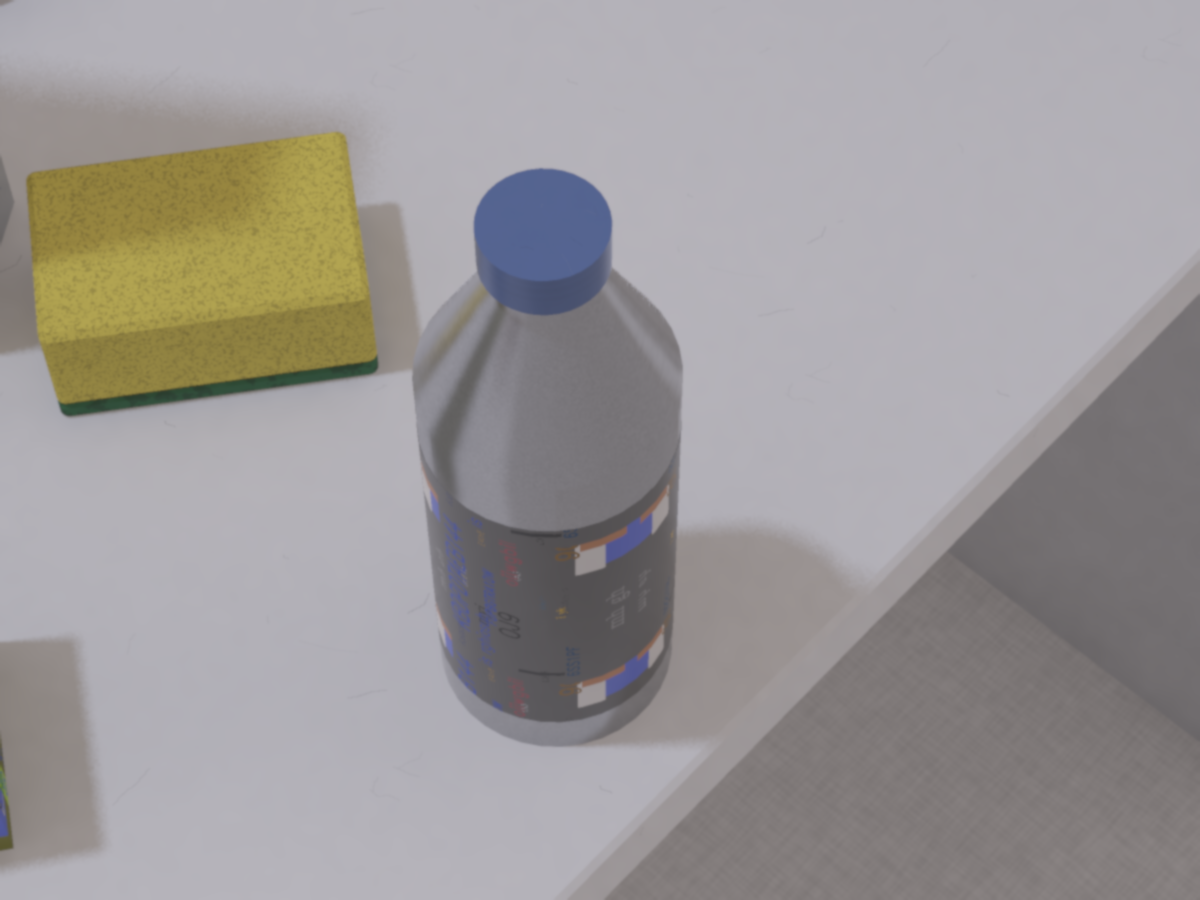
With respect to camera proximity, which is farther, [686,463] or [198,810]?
[686,463]

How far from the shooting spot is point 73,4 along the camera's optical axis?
2.963ft

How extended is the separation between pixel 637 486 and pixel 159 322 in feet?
0.606

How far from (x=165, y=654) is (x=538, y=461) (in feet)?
0.582

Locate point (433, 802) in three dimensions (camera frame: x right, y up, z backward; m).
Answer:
(-0.044, -0.093, -0.760)

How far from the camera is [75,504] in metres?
0.808

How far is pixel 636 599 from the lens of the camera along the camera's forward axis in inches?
28.15

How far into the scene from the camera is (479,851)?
2.470 ft

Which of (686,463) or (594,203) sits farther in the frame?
(686,463)

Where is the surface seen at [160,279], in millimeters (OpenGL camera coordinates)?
(-122, 47, -799)

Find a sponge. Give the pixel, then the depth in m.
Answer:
(200, 274), 0.800 m

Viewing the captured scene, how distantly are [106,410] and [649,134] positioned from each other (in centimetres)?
18.5

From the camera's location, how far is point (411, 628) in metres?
0.787

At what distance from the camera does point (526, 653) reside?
0.724 m

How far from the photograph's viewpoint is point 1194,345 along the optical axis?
1.337 meters

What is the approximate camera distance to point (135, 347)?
79.9cm

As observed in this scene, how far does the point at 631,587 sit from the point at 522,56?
24.3 cm

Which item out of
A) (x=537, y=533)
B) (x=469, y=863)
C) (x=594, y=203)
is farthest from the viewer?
(x=469, y=863)
